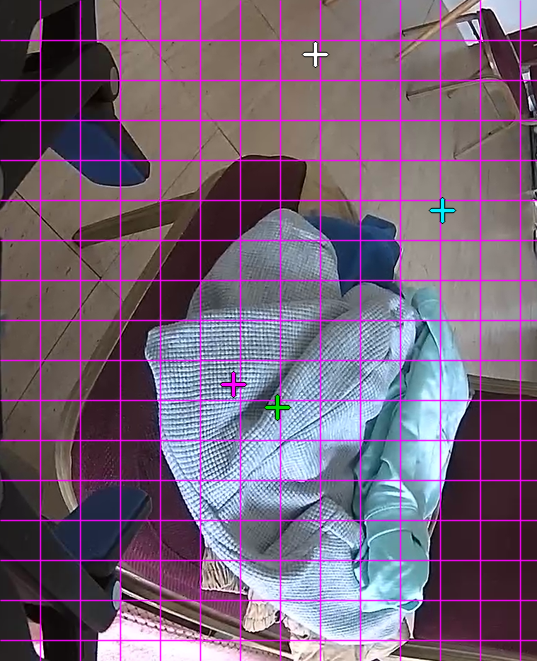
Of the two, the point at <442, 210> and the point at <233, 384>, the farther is the point at <442, 210>.
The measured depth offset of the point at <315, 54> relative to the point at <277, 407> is one hundred fourteen centimetres.
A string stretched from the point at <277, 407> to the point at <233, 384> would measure three centimetres.
